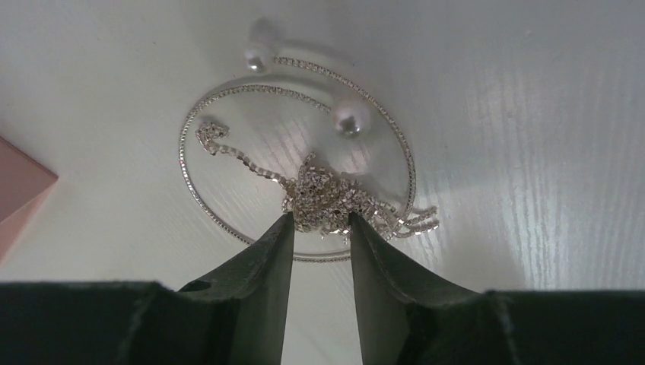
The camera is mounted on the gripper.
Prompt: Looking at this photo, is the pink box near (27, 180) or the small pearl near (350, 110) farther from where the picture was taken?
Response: the pink box

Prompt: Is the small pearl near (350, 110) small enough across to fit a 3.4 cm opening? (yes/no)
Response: yes

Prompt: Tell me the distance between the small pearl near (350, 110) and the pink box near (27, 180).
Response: 0.180 m

